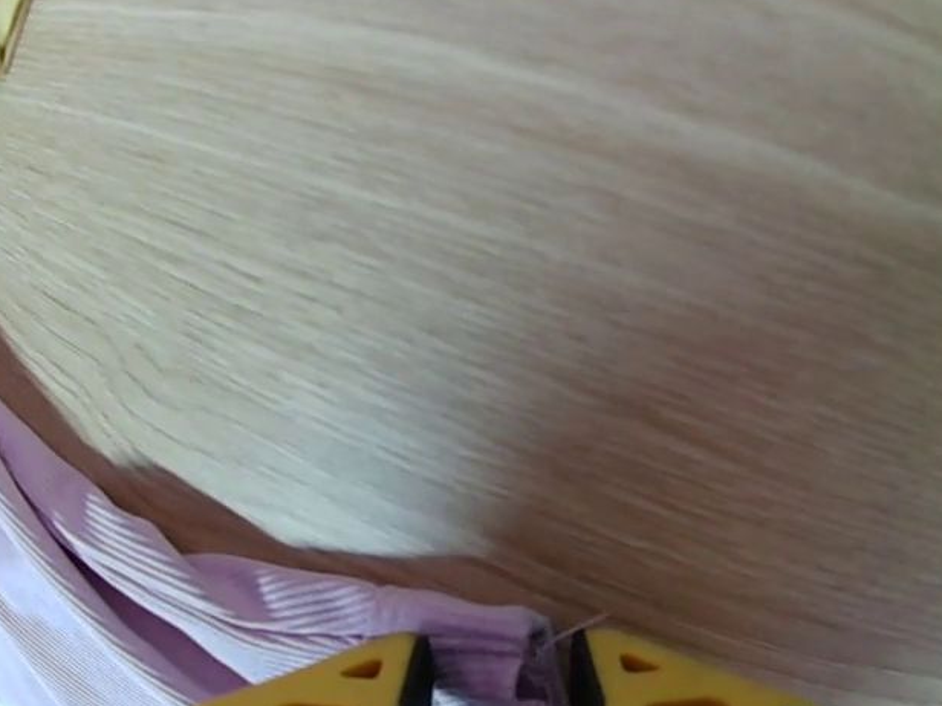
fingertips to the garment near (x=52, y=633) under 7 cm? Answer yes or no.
No.
